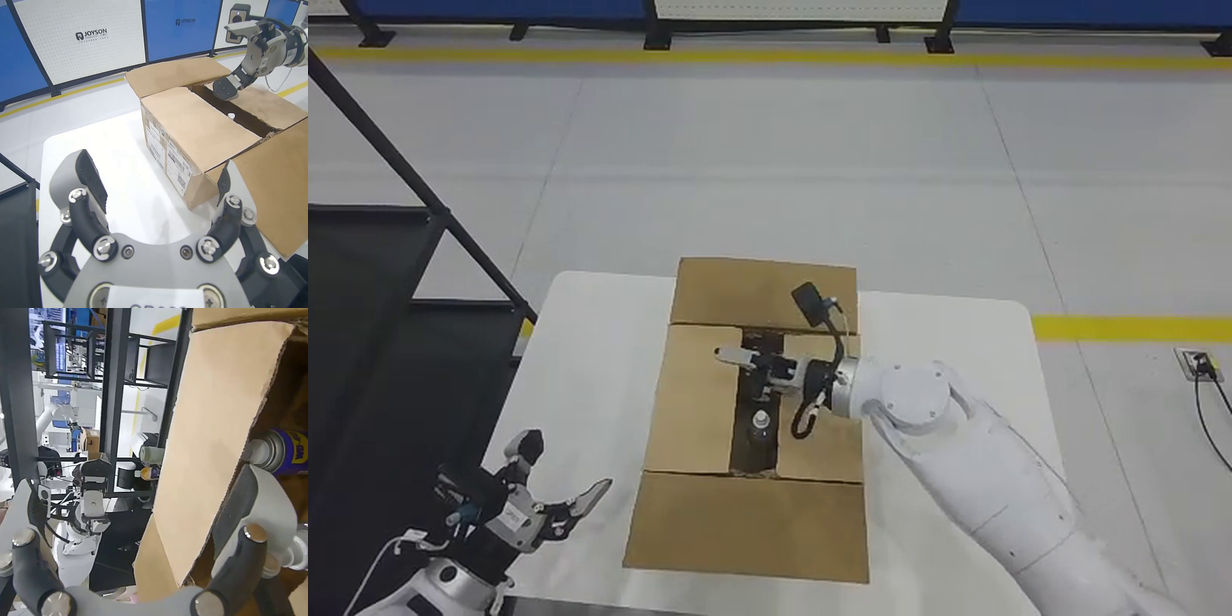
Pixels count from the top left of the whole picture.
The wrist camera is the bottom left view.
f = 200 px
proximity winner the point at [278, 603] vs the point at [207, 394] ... point at [278, 603]
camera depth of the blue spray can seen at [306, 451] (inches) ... 7.7
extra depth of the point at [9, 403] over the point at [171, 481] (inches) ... 12.2
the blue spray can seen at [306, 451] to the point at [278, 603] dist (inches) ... 6.5
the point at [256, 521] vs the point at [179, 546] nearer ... point at [256, 521]
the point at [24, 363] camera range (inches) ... 25.9
